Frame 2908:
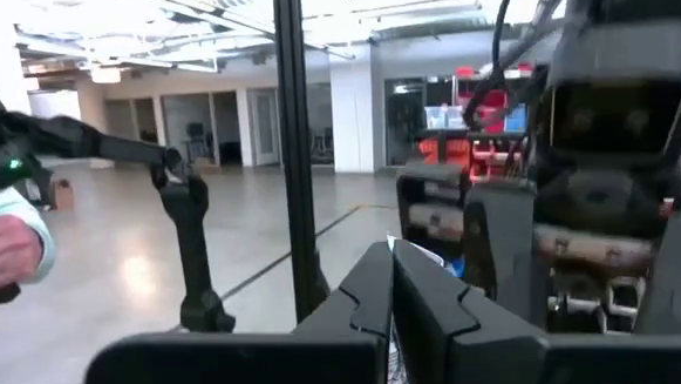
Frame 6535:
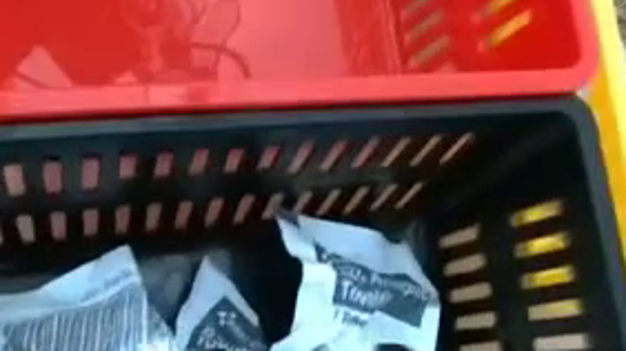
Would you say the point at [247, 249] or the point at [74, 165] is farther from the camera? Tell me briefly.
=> That would be the point at [247, 249].
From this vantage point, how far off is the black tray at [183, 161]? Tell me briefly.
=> 13.3 cm, roughly.
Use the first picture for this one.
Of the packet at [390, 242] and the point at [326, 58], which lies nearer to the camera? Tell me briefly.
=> The packet at [390, 242] is closest.
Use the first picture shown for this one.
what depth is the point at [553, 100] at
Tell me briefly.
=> Around 15.4 cm.
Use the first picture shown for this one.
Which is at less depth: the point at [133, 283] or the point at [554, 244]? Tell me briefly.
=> The closer one is the point at [554, 244].
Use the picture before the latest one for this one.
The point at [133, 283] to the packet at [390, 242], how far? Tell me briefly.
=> Best guess: 347.6 cm.
